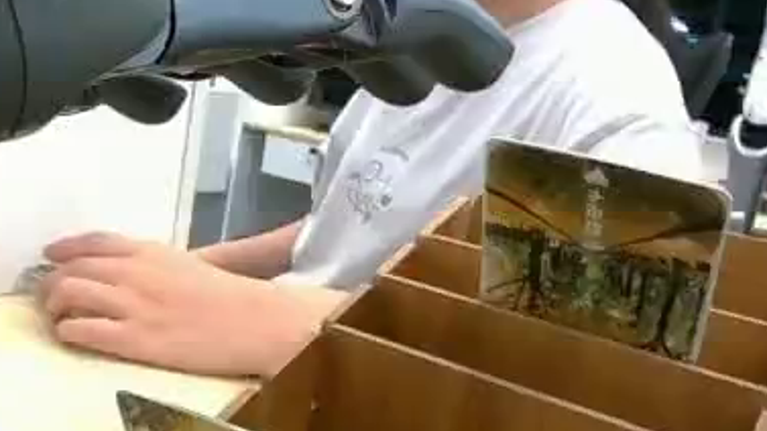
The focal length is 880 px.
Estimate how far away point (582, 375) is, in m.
0.199
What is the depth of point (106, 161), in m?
0.539
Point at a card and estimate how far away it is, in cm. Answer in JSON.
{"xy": [605, 234], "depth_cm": 18.9}
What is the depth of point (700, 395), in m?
0.185
